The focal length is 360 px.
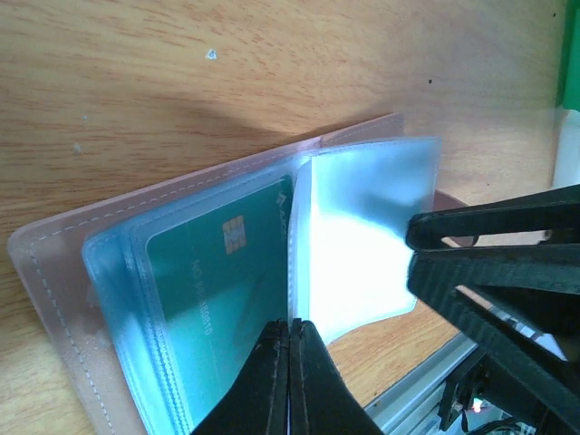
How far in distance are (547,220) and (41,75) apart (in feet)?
0.559

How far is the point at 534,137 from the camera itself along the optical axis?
1.091 ft

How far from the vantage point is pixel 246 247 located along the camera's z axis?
121 millimetres

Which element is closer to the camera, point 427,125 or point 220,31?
point 220,31

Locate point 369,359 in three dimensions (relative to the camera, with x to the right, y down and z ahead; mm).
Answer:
(53, 93, 227)

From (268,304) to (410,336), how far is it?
172 millimetres

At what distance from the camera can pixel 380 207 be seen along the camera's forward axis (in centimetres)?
14.9

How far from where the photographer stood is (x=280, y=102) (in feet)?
0.397

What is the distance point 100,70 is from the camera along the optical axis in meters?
0.083

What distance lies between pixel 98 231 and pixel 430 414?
0.379 m

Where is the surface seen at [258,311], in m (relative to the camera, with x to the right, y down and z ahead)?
(-0.011, 0.036, 0.133)

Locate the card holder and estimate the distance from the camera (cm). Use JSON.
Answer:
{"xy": [63, 263], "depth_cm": 8.8}

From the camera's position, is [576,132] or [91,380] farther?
[576,132]

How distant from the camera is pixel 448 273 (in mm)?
115

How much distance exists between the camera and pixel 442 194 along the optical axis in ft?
0.548

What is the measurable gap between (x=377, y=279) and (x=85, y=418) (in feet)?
0.407

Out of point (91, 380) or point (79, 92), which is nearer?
point (79, 92)

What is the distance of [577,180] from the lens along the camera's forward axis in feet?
1.263

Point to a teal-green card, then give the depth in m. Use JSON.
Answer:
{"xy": [213, 282], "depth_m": 0.115}
